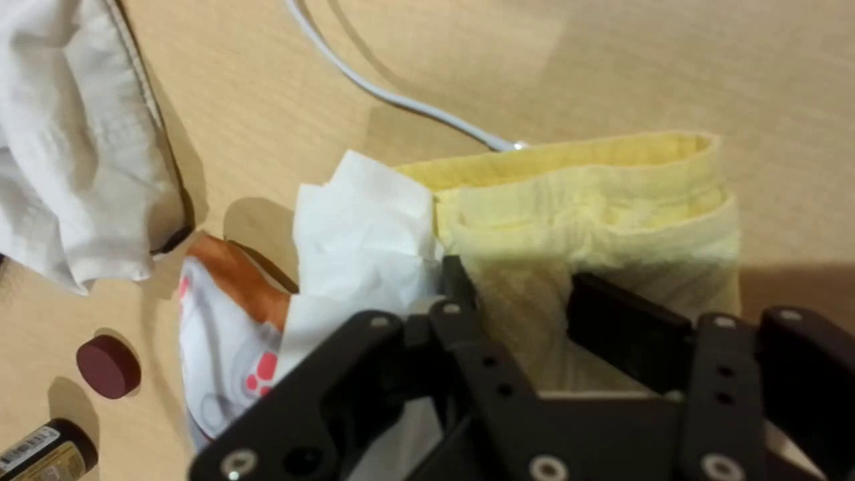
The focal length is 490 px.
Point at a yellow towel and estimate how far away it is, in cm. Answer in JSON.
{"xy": [612, 208], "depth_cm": 14.8}
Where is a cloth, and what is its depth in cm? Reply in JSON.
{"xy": [90, 199], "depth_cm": 20.8}
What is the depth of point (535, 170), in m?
0.157
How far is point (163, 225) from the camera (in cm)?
23.0
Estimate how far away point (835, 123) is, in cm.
14.2
